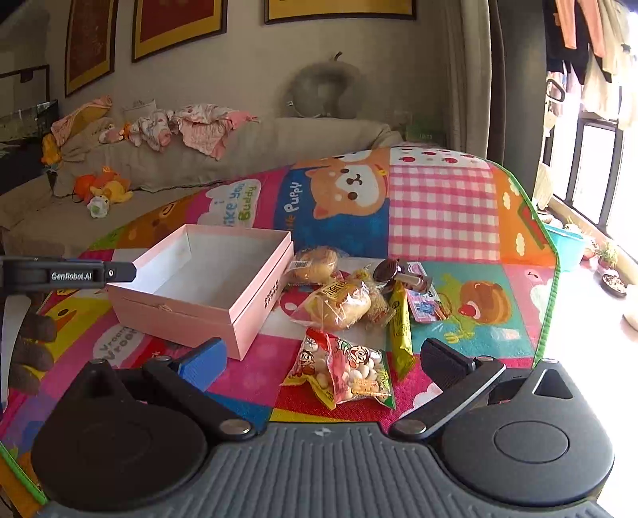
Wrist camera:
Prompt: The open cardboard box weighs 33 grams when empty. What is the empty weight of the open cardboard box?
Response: 33 grams

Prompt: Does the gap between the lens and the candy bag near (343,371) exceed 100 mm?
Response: Yes.

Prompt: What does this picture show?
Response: A robot's view of a living room, with an open box and several packaged snacks on a colourful patterned mat in front of a sofa.

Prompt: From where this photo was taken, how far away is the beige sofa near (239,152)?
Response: 1148 mm.

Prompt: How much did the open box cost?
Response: Can't tell from the photo.

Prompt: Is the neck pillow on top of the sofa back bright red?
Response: No, it's grey.

